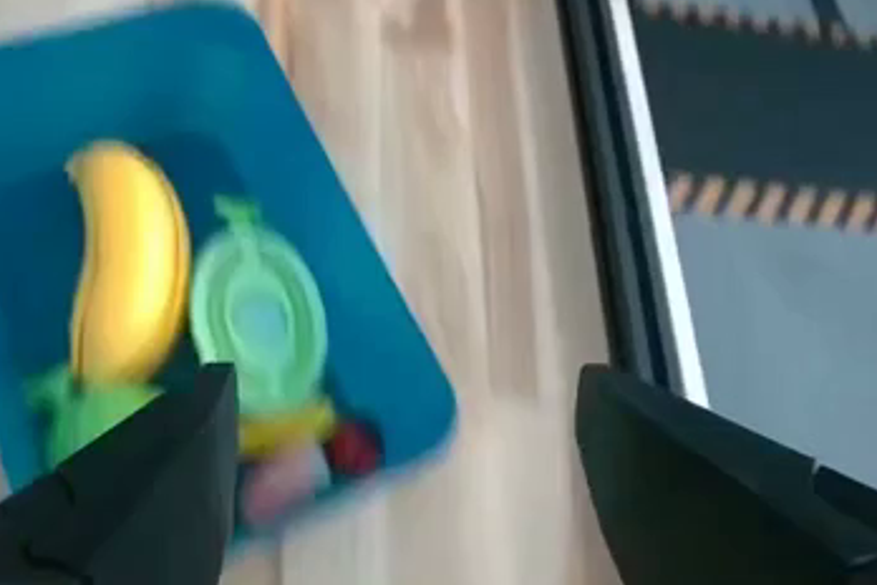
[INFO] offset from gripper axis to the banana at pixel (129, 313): Left 9 cm, down 6 cm.
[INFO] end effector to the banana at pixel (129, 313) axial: 16 cm.
